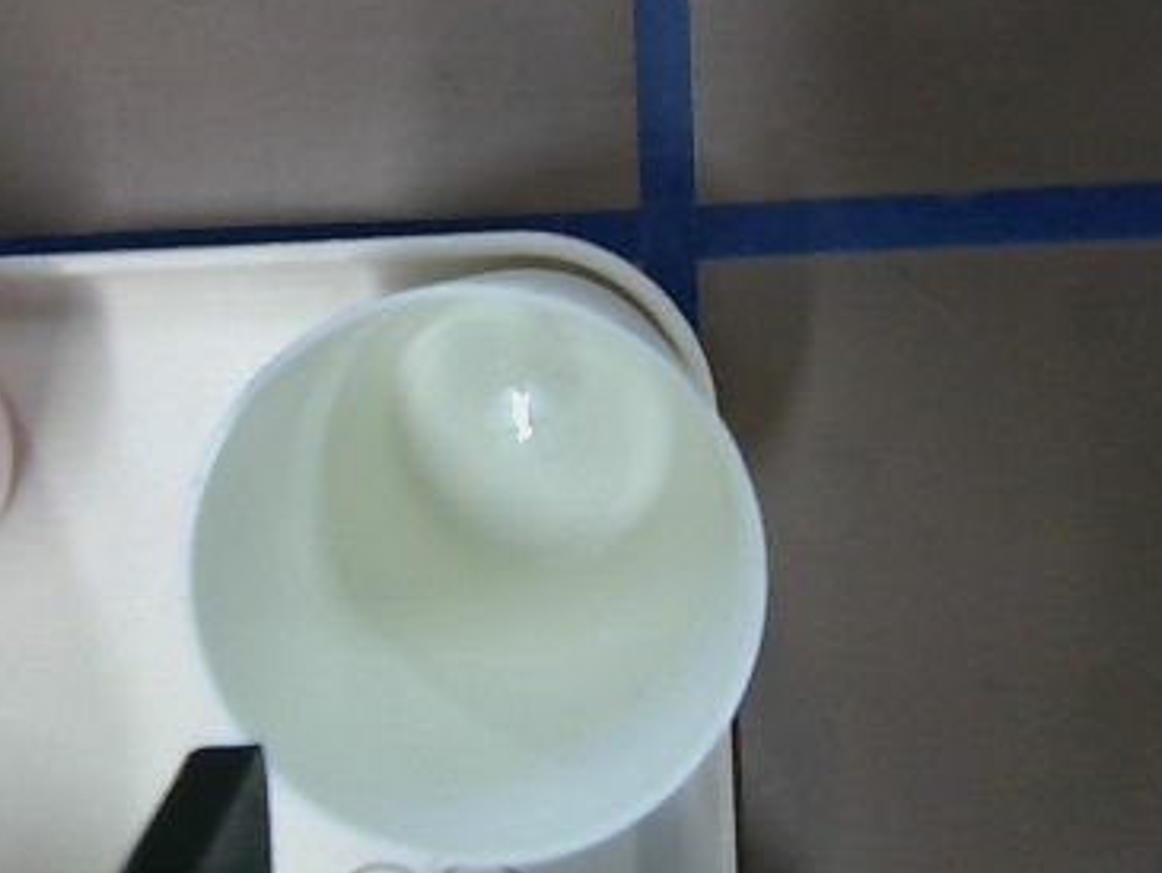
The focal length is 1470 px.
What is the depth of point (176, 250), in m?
0.251
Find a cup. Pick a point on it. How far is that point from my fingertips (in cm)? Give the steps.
Where the fingertips would meet: at (733, 773), depth: about 16.0 cm
Cup: at (479, 549), depth: about 24.4 cm
Forward = object depth - fingertip depth = 24.4 - 16.0 = 8.4 cm
Right of the fingertips: about -3.6 cm
Down from the fingertips: about -0.7 cm
Total distance = sqrt(forward^2 + right^2 + down^2) = sqrt(8.4^2 + (-3.6)^2 + (-0.7)^2) = 9.2 cm
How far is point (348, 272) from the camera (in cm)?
25.0
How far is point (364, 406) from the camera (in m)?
0.239
